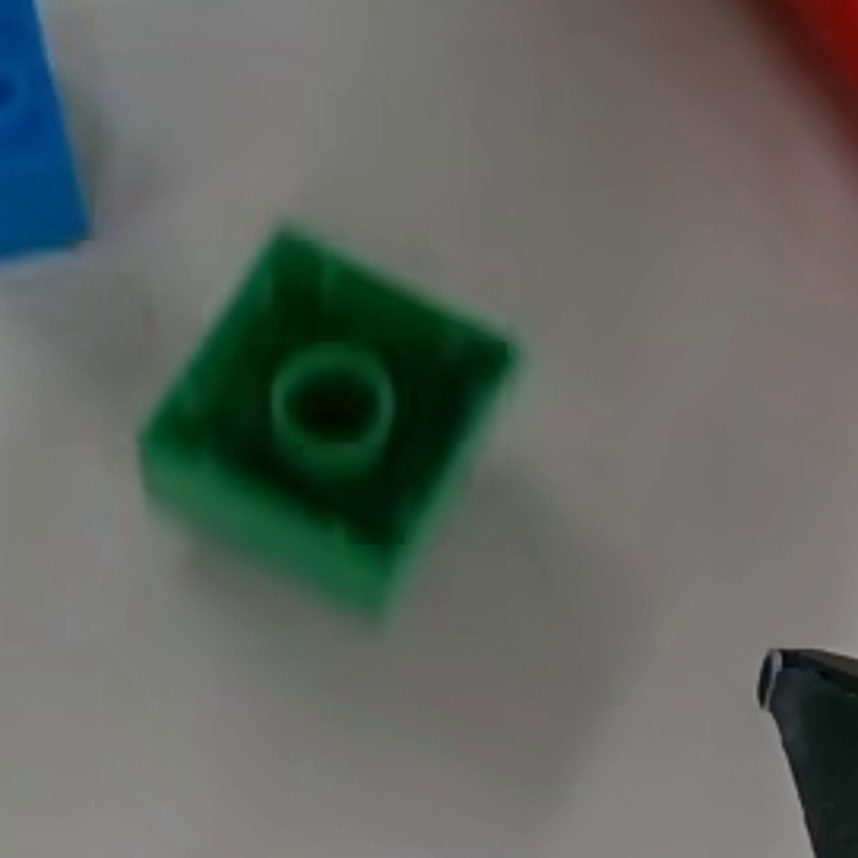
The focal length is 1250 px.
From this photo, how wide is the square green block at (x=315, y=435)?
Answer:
Around 1.3 in, I'd say.
